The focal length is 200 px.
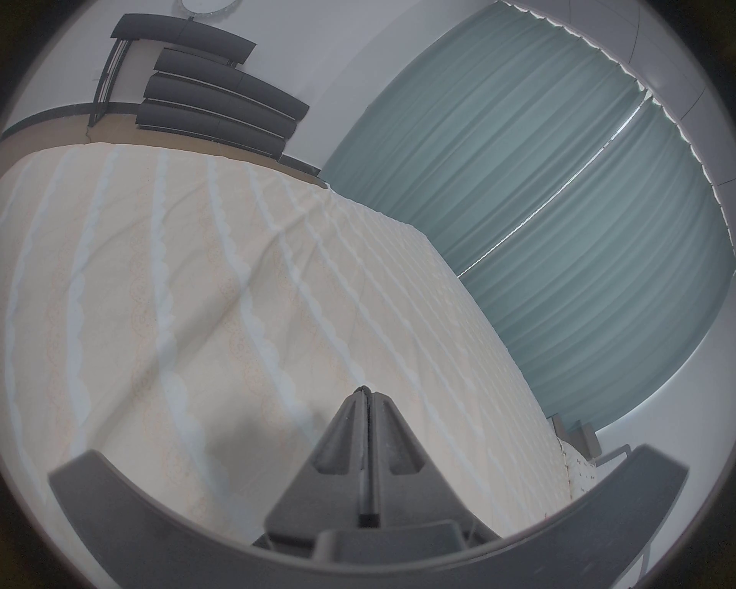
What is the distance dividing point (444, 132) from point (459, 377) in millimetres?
1635

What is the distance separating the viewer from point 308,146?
1540 millimetres

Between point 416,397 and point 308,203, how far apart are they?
38.5cm

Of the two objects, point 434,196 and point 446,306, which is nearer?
point 446,306

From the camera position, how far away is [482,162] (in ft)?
3.536

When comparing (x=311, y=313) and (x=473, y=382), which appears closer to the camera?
(x=311, y=313)

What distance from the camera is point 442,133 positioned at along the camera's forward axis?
1174 mm

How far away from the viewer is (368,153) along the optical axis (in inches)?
60.57

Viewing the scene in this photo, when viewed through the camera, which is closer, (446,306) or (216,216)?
(216,216)

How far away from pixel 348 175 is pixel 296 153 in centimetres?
53.4

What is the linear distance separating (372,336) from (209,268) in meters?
0.199

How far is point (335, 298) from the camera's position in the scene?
0.253 m

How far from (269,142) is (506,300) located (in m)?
2.164

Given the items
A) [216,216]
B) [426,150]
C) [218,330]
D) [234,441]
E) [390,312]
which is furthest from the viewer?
[426,150]

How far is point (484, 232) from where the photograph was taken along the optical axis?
1.162 m

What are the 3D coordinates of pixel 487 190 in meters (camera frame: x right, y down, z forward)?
(0.798, -0.686, 1.101)

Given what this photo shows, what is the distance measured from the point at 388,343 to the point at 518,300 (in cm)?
126.3

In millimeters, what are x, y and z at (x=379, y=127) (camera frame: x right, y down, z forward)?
(109, -1454, 1421)

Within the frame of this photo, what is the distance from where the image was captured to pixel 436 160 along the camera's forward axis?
124.9 centimetres

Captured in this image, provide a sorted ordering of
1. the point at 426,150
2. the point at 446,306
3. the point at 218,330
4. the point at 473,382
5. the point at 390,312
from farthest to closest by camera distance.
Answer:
the point at 426,150
the point at 446,306
the point at 473,382
the point at 390,312
the point at 218,330

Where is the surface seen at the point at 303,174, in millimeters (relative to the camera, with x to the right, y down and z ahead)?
(-615, -1151, 1694)

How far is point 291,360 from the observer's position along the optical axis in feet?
0.537

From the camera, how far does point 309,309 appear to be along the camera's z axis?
0.701 ft
